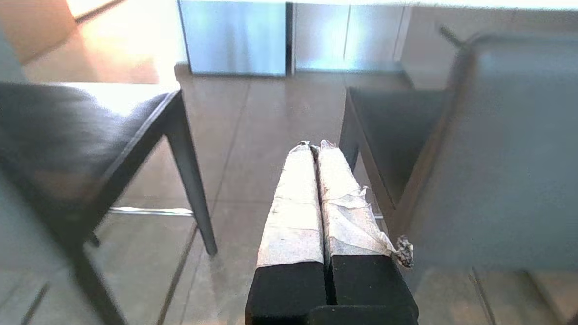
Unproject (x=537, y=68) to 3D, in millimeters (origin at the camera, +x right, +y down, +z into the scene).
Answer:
(185, -70, 236)

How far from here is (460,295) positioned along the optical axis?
0.930 metres

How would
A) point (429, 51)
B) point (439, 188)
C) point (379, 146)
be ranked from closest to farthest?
1. point (439, 188)
2. point (379, 146)
3. point (429, 51)

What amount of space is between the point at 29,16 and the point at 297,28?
192.7 cm

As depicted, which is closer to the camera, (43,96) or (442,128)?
(442,128)

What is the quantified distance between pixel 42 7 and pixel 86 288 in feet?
9.347

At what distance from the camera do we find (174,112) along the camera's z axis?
61.9cm

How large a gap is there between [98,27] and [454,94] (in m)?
3.386

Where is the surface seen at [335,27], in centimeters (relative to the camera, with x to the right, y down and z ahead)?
(28.8, -84.5, 199.1)

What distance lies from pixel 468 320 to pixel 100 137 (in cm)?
101.2

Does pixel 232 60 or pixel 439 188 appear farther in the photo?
pixel 232 60

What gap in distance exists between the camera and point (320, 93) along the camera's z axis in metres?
1.995

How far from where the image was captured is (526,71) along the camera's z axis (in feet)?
0.779

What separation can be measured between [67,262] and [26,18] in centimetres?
269.8

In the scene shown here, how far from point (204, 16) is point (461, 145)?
1919 millimetres

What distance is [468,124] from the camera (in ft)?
0.873

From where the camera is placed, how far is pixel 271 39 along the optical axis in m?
1.950

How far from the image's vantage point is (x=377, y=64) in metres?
2.128

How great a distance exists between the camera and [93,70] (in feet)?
7.109

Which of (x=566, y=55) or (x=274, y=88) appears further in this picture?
(x=274, y=88)

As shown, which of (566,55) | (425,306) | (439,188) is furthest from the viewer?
(425,306)

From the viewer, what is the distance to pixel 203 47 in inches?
78.27

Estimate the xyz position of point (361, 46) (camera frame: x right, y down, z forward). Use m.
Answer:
(0.468, -0.751, 2.058)
